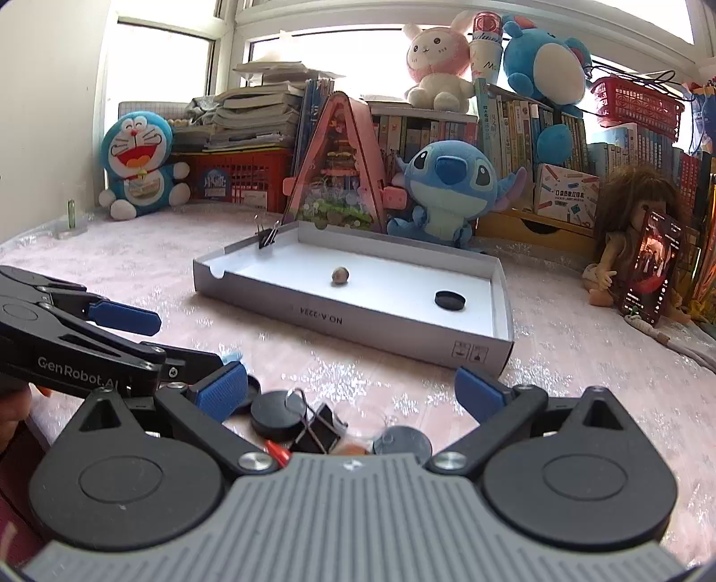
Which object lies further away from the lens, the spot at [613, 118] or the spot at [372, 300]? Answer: That would be the spot at [613, 118].
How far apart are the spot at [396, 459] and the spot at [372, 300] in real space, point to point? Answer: Around 285 millimeters.
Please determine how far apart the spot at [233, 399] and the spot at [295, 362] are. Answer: I'd say 134 millimeters.
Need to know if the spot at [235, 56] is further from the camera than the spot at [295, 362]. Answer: yes
